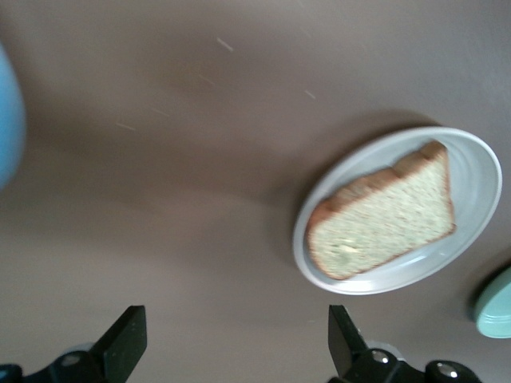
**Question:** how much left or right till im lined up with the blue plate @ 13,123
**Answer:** 137 mm to the left

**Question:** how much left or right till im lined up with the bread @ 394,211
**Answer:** 144 mm to the right

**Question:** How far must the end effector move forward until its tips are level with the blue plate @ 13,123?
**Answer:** approx. 29 mm

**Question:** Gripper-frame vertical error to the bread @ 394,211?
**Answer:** 34 mm up

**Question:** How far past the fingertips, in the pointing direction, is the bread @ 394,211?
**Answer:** approx. 141 mm

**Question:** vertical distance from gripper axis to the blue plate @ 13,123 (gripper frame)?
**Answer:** 103 mm up

